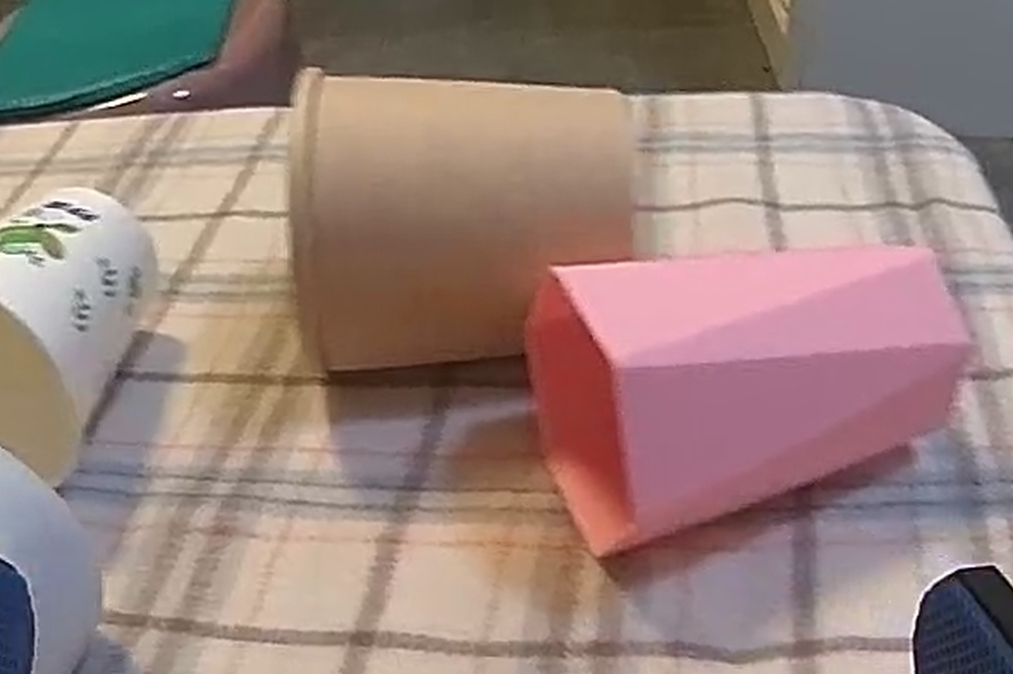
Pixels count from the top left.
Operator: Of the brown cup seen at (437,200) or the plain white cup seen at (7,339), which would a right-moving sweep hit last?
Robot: the brown cup
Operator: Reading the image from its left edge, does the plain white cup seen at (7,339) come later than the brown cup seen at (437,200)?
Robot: no
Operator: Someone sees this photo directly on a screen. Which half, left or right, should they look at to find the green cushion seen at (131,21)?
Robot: left
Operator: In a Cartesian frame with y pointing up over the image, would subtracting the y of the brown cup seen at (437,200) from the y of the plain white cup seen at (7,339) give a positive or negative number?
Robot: negative
